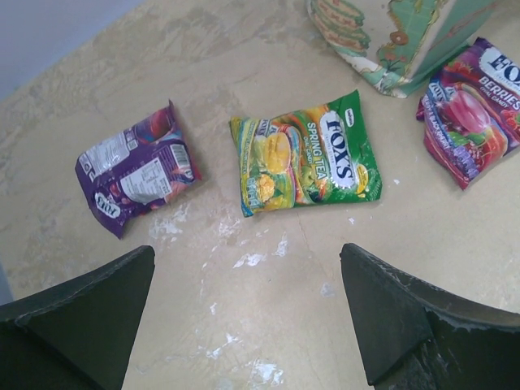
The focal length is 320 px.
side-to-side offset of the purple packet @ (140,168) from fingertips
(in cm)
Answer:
Left 14.6 centimetres
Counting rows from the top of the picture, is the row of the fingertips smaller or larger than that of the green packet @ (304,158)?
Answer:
Larger
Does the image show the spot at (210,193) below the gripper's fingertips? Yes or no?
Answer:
No
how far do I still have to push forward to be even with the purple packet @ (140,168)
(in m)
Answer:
About 0.214 metres
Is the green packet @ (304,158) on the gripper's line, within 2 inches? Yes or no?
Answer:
No
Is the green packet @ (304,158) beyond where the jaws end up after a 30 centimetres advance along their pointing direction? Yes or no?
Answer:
No
